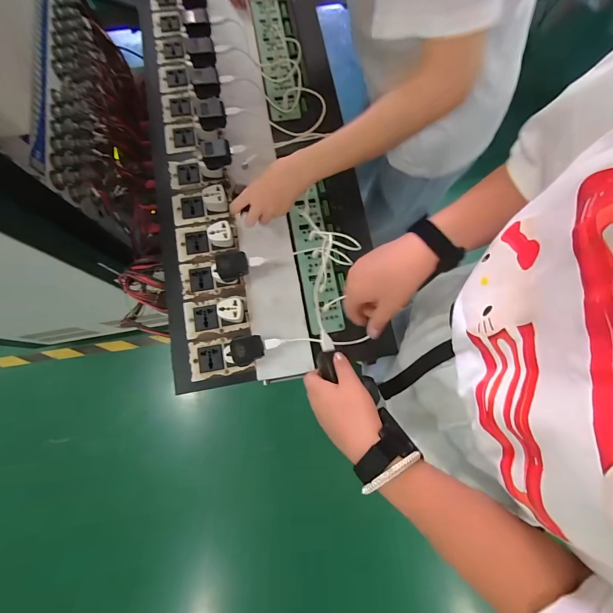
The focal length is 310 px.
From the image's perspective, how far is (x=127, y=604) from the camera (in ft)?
2.906

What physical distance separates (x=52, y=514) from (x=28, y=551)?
0.107 meters

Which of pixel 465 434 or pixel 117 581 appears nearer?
pixel 465 434

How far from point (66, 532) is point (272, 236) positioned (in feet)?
4.157

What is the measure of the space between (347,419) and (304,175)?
327 millimetres

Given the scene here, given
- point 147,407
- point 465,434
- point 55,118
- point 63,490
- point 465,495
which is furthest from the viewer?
point 147,407

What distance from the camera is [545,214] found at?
0.223 meters

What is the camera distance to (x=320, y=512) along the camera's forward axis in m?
1.132

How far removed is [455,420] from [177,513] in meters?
1.133

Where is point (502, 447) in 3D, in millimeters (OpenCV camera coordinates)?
(153, 110, 239)

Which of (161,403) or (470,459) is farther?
(161,403)

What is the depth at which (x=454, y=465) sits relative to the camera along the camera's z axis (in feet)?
1.300

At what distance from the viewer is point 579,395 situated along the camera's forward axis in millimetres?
171

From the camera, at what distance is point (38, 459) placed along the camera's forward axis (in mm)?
1166

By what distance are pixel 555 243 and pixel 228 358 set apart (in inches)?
16.25

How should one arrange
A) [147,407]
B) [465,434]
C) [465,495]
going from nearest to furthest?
[465,495] < [465,434] < [147,407]

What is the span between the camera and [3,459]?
1.128 metres

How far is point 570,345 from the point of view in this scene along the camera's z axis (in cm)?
18.2

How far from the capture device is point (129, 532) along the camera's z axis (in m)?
1.031

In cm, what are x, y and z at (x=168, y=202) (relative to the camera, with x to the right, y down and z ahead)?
(-25.9, -19.5, 57.7)

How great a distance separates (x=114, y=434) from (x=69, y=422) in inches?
6.95

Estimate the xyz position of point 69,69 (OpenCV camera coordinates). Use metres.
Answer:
(-0.439, -0.439, 0.569)

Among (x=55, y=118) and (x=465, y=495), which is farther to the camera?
(x=55, y=118)
